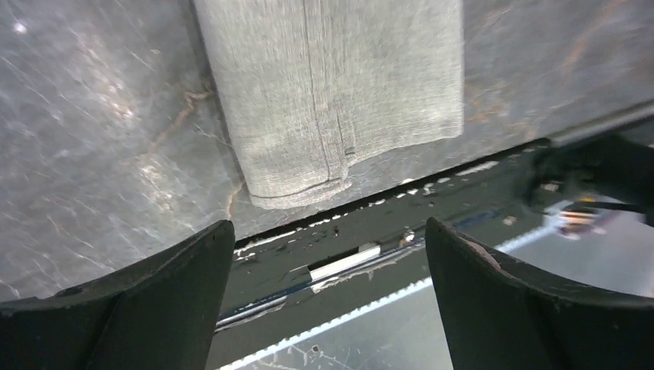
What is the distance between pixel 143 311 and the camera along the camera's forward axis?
7.7 centimetres

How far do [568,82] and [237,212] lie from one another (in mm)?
327

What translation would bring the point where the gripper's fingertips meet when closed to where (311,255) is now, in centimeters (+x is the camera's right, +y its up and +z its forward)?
(-1.6, -4.1, 13.8)

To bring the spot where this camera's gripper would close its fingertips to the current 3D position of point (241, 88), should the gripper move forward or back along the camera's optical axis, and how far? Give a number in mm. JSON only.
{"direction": "forward", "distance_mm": 49}

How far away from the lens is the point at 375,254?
31.4cm

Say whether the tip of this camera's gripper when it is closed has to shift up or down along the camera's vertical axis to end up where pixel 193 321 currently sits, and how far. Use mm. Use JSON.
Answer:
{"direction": "down", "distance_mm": 25}

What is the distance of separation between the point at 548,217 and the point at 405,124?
0.258 m

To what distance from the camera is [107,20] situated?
0.567 ft

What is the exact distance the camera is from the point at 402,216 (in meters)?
0.307

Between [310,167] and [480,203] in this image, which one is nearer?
[310,167]

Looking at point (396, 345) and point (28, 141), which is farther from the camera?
point (396, 345)

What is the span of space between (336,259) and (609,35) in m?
0.331

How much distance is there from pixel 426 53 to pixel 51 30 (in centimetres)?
22.1

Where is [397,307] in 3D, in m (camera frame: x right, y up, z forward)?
(0.070, -0.131, 0.357)

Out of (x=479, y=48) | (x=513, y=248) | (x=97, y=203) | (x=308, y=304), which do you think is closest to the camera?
(x=97, y=203)

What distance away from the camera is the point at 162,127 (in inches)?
8.01

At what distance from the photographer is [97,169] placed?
200 mm

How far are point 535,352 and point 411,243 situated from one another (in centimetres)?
25.9

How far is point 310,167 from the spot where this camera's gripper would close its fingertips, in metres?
0.092

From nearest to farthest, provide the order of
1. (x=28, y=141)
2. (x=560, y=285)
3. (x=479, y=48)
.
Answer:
(x=560, y=285) < (x=28, y=141) < (x=479, y=48)

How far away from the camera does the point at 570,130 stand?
1.136 ft

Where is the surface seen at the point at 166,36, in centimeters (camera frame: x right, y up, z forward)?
(-9.3, 8.4, 18.5)

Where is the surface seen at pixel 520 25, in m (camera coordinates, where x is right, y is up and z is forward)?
(0.153, 0.131, 0.269)

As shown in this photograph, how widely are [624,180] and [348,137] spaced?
298 mm

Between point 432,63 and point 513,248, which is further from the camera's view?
point 513,248

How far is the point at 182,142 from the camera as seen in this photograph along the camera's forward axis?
212 millimetres

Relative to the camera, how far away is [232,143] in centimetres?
21.6
